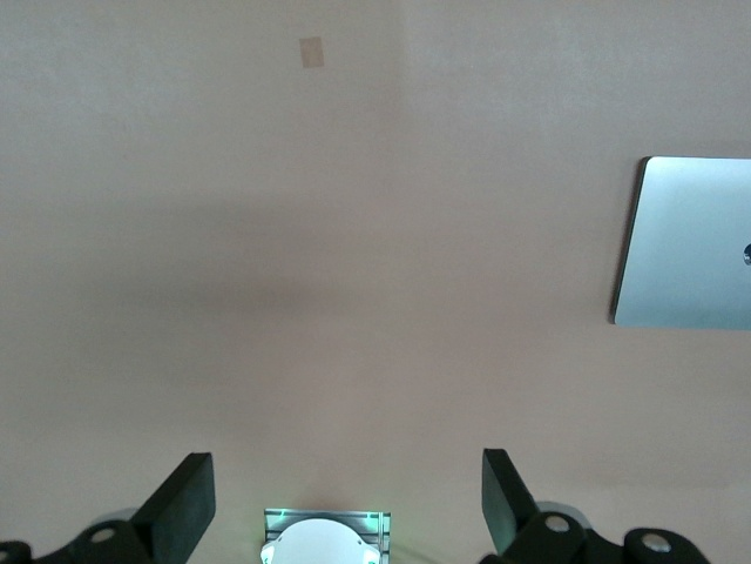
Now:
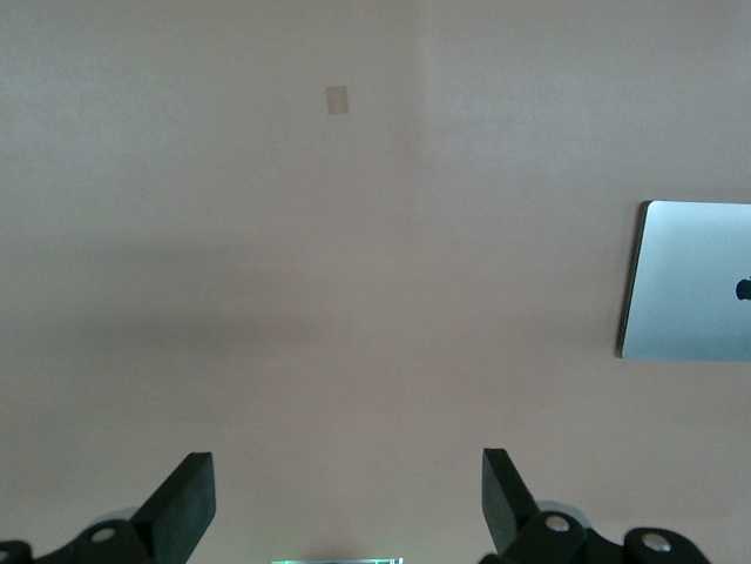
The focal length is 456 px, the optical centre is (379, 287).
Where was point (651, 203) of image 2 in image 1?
[651, 160]
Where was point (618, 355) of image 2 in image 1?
[612, 321]
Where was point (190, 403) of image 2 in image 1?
[182, 359]
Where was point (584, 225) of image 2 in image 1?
[577, 183]
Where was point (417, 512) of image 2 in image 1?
[403, 470]
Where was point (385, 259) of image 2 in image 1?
[366, 219]
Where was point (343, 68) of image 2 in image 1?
[317, 18]
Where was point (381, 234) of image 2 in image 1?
[362, 193]
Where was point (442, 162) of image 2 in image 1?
[424, 117]
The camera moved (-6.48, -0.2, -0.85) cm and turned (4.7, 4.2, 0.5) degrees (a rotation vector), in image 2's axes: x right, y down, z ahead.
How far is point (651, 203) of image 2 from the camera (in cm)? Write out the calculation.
Match in image 1: (651, 160)
Lens distortion: small
With the camera's turn undone = (651, 160) rotated by (-4.7, -4.2, -0.5) degrees = (602, 202)
Shift in x = 602 - 651 = -49 px
Pixels from centre = 602 - 379 = 223 px
Depth = (focal length · move right - pixels from centre · move ahead) / shift = (456 · (-6.48) - 223 · (-0.85)) / (-49) = (-2954.88 - (-189.55)) / (-49) = -2765.33 / (-49) = 56.4 cm
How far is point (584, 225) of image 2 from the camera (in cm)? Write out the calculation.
Match in image 1: (577, 183)
Lens distortion: small
With the camera's turn undone = (577, 183) rotated by (-4.7, -4.2, -0.5) degrees = (535, 223)
Shift in x = 535 - 584 = -49 px
Pixels from centre = 535 - 379 = 156 px
Depth = (focal length · move right - pixels from centre · move ahead) / shift = (456 · (-6.48) - 156 · (-0.85)) / (-49) = (-2954.88 - (-132.6)) / (-49) = -2822.28 / (-49) = 57.6 cm
